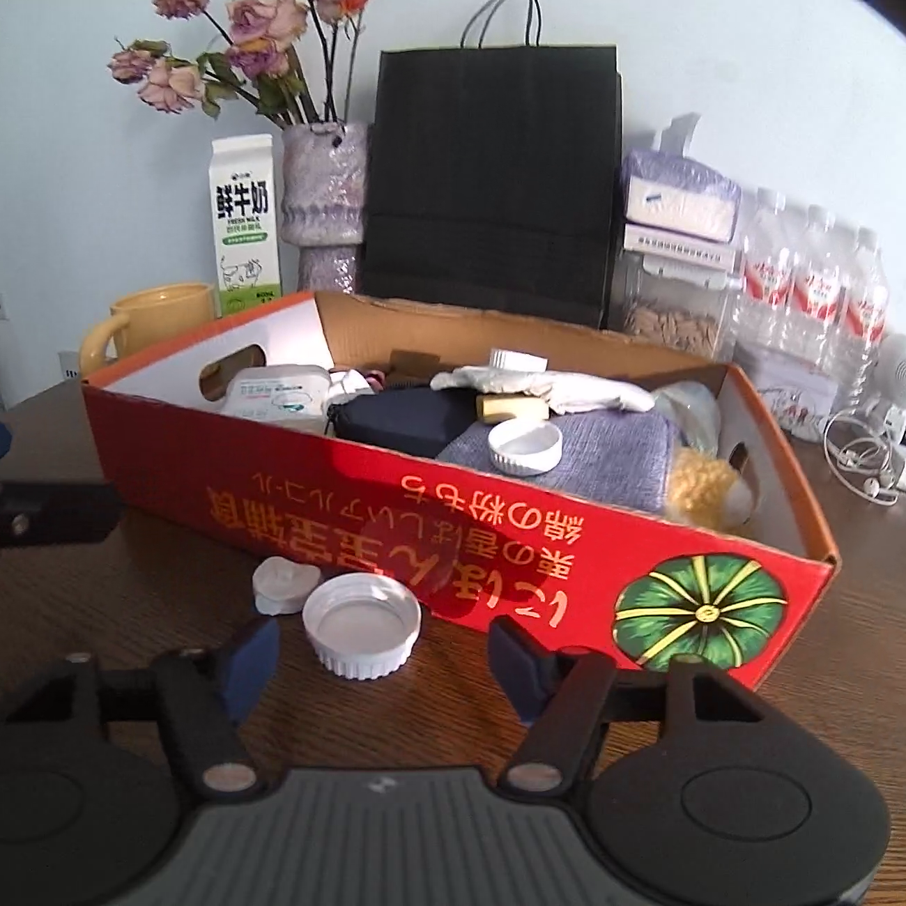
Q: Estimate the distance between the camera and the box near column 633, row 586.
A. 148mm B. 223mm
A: A.
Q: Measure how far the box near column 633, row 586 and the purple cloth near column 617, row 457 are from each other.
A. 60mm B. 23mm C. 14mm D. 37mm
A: A.
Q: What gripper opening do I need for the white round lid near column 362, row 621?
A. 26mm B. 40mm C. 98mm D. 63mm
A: B.
